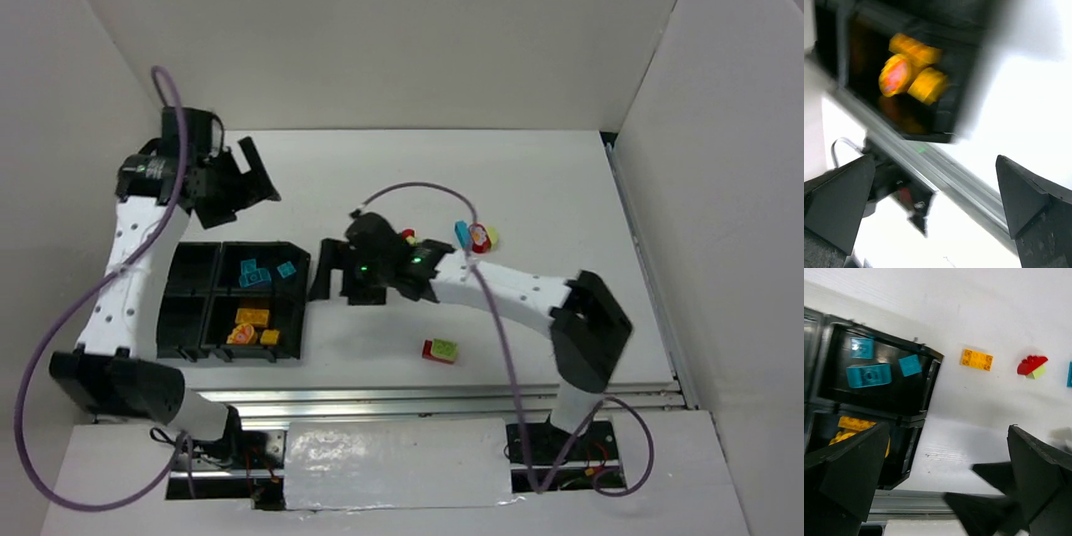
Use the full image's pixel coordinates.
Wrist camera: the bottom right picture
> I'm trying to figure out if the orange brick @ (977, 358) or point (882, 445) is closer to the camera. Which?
The nearer one is point (882, 445).
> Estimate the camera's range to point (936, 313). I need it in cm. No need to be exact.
I'd estimate 40cm.
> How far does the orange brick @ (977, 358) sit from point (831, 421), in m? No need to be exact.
I'd say 0.29m.
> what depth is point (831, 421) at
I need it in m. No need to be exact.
The depth is 0.39m.
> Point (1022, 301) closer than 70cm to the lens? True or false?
true
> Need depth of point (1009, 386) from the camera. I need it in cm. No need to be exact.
It's about 48cm away.
